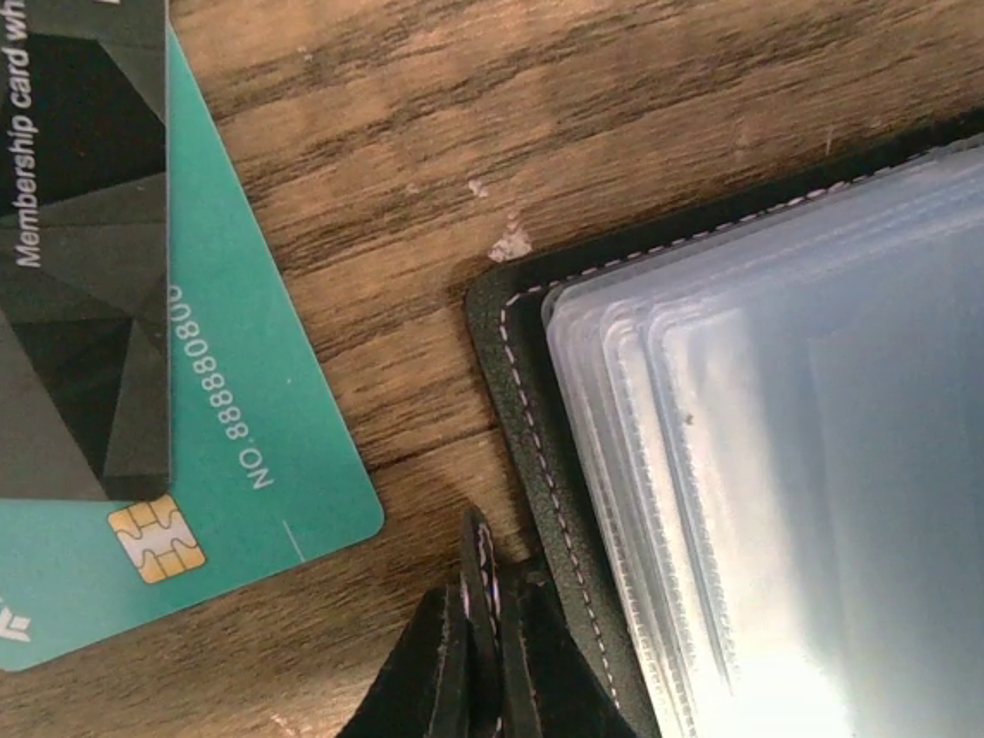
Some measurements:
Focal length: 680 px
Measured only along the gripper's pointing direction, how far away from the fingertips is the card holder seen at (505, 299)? 0.8 cm.
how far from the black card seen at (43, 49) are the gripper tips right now 8.6 cm.
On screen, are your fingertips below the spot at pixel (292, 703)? No.
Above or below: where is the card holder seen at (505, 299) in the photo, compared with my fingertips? Above.
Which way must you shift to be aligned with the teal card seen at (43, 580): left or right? Left.
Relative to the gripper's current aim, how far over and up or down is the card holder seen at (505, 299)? Right: 0.2 cm / up: 4.5 cm.
